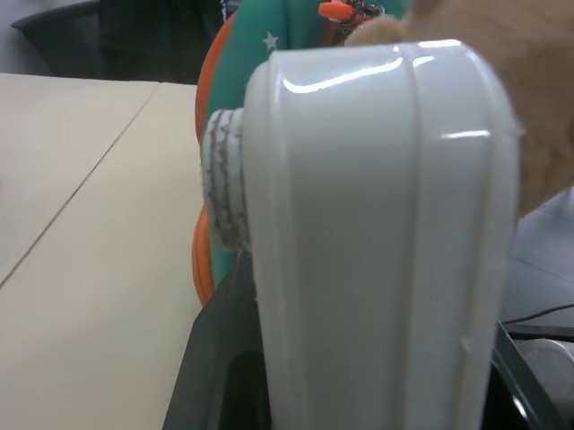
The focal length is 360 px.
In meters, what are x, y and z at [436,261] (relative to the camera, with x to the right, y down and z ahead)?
(0.025, 0.007, 0.058)

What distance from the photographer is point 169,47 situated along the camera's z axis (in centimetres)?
81.1

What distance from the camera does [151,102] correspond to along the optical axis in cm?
55.3

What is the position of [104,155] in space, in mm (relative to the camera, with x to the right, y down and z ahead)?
(-228, -76, 438)

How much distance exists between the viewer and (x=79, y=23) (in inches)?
33.05

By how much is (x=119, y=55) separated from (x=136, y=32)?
78 millimetres

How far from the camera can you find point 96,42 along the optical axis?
33.52 inches

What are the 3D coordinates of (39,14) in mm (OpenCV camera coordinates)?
(-566, -461, 796)

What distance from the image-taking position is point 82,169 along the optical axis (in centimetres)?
41.2

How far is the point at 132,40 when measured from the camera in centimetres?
82.6

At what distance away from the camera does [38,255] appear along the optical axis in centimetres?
31.6

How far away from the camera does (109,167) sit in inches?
16.52

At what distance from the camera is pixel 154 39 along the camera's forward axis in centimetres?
81.1
